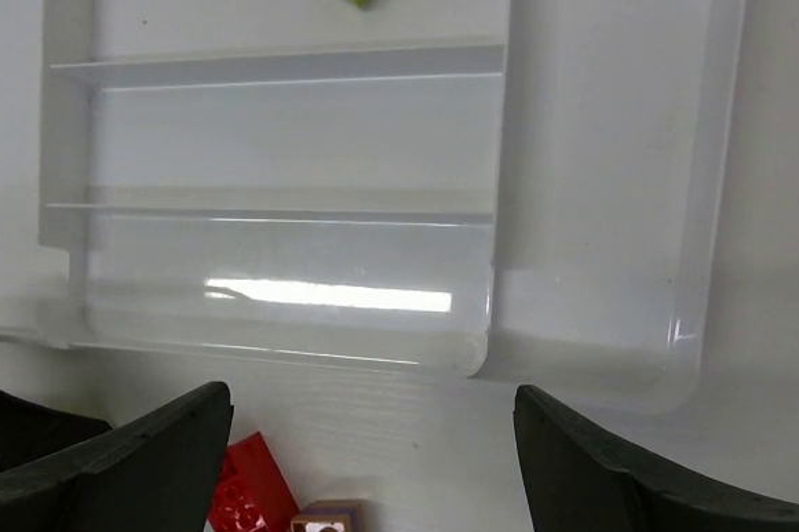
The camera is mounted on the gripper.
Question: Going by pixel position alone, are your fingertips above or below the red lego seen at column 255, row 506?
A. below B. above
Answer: B

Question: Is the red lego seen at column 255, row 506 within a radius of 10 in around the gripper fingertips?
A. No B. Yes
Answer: B

